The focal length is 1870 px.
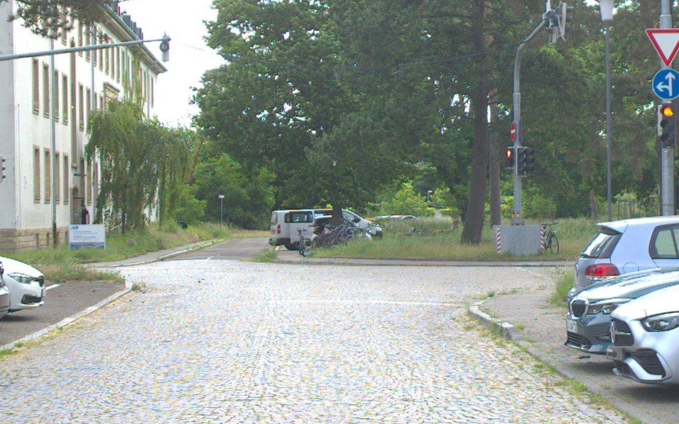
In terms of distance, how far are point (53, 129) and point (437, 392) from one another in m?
59.4

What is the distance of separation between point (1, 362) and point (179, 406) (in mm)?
6248

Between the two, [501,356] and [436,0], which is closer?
[501,356]

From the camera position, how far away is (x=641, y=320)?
1557cm

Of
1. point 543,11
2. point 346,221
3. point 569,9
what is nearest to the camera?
point 569,9

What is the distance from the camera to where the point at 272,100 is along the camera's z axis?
77944 millimetres

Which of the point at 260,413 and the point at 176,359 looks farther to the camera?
the point at 176,359

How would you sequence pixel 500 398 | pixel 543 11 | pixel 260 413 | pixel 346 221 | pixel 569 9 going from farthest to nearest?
pixel 346 221 > pixel 543 11 > pixel 569 9 > pixel 500 398 > pixel 260 413

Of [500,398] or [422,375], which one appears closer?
[500,398]

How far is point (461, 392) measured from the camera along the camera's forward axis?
1561 cm

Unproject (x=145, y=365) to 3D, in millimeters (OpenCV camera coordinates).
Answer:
(-1946, 1531, 18728)

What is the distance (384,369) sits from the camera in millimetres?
17858

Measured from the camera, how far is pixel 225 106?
7903 centimetres

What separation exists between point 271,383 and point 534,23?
160ft

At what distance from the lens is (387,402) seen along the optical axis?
14.9m

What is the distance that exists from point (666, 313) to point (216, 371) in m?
4.55

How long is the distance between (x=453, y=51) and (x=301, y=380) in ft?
162

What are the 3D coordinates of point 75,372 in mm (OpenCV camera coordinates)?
(-2532, 1530, 17968)

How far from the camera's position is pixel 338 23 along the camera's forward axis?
3027 inches

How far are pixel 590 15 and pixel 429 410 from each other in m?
43.9

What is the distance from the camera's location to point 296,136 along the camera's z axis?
254ft

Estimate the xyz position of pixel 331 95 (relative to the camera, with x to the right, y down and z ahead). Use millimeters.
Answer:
(-346, -4719, 76245)

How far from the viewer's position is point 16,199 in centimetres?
6855
